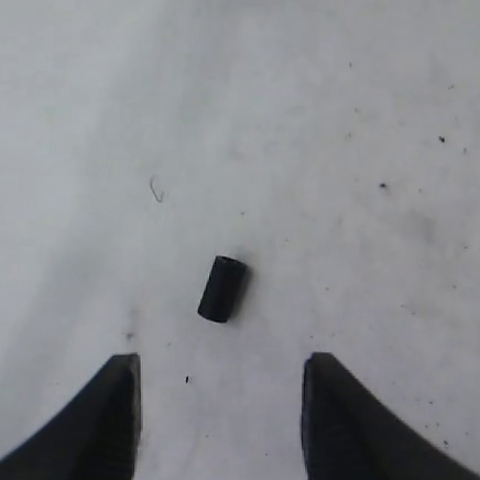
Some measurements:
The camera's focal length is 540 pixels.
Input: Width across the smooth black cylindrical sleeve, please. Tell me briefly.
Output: Best guess: 18 mm.
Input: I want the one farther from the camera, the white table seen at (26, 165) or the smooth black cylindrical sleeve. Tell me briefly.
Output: It's the white table.
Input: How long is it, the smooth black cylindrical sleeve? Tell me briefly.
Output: I'd put the smooth black cylindrical sleeve at 36 mm.
